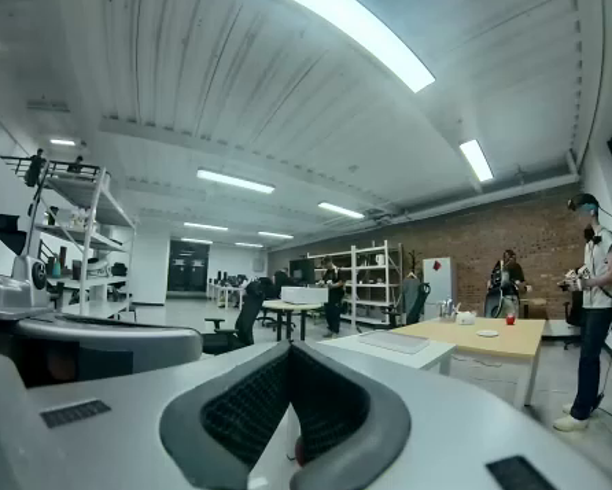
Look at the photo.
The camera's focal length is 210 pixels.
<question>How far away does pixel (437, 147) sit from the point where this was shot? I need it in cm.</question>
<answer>244 centimetres</answer>
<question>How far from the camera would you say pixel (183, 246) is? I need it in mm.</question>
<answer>6361 millimetres</answer>
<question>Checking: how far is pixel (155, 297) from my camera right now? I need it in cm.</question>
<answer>569 centimetres</answer>
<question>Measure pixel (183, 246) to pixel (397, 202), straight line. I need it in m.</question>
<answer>6.59 metres</answer>
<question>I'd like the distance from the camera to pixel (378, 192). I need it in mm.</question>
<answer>4101 millimetres</answer>
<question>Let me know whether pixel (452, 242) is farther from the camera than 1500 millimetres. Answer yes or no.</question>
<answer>Yes</answer>
